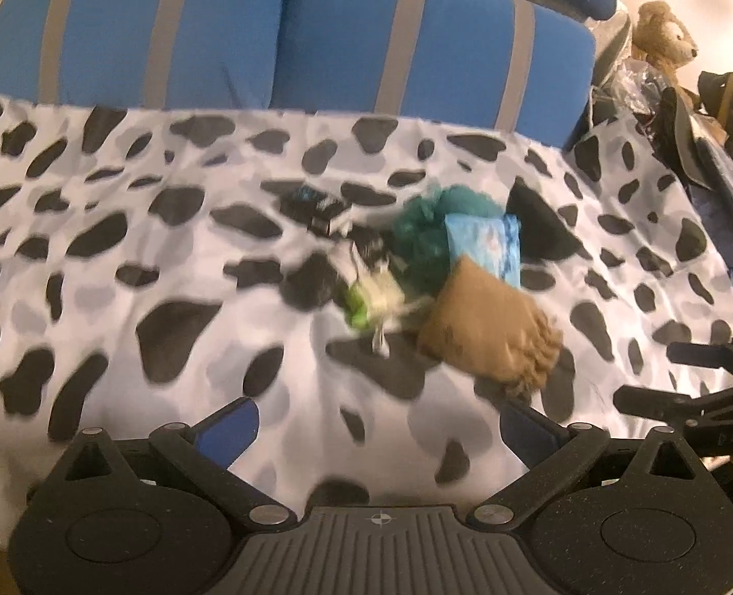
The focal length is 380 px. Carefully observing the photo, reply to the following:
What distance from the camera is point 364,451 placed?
0.928 feet

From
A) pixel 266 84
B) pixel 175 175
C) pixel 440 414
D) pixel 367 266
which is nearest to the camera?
pixel 440 414

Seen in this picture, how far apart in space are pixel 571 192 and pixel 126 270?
68.8 centimetres

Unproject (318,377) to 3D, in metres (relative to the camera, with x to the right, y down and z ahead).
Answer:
(-0.040, 0.066, 0.309)

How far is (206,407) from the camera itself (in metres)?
0.269

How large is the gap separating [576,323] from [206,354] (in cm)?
39.6

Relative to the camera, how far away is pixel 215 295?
33.5 cm

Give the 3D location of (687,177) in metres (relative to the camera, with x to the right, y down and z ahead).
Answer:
(0.604, -0.239, 0.502)

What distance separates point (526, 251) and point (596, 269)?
0.143 metres

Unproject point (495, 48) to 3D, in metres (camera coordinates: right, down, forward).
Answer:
(0.218, -0.438, 0.532)

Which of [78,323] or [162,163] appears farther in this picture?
[162,163]

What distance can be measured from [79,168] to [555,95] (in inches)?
32.68

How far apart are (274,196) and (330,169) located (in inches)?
4.55

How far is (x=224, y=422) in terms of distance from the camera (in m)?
0.111

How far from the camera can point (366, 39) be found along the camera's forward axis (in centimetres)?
50.9

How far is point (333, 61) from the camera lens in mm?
528

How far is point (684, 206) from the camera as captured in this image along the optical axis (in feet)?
1.621

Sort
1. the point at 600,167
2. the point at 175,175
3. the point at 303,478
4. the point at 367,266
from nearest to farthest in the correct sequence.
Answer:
the point at 303,478 → the point at 367,266 → the point at 175,175 → the point at 600,167

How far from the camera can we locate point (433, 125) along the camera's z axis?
1.980 feet

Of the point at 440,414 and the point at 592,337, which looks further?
the point at 592,337

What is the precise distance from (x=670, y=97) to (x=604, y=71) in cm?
16.8

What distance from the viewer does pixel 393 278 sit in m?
0.382
